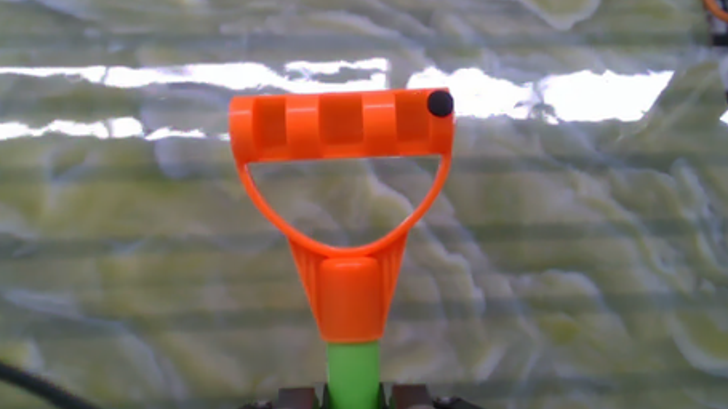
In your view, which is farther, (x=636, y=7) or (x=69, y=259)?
(x=636, y=7)

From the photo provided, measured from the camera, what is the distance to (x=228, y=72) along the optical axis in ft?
1.321

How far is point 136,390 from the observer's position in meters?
0.339

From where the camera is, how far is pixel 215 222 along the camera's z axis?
0.371 m

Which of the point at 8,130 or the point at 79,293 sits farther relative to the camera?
the point at 8,130

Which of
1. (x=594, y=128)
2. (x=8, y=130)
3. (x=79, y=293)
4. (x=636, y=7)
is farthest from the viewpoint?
(x=636, y=7)

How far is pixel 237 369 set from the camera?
34.6 cm

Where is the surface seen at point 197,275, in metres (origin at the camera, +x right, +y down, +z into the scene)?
(-0.083, 0.035, 0.361)

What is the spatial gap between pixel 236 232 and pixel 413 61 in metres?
0.142

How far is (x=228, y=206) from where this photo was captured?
375 mm

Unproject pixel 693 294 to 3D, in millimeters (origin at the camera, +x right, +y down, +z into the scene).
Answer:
(172, 47, 379)

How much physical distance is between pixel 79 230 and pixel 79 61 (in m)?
0.099

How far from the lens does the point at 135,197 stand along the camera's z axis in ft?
1.222

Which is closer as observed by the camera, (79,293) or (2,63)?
(79,293)

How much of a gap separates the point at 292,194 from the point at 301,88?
0.063 meters

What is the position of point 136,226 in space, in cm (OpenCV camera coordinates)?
(-11.5, 1.1, 36.7)

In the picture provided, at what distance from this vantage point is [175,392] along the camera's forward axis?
34.0 centimetres

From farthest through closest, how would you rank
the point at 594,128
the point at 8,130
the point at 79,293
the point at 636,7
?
1. the point at 636,7
2. the point at 594,128
3. the point at 8,130
4. the point at 79,293

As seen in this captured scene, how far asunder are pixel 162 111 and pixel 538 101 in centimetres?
21.0

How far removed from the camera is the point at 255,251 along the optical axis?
1.207 ft

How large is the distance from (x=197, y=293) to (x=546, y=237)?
0.183 m

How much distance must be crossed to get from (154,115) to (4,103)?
0.078m

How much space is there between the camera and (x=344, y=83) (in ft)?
1.333
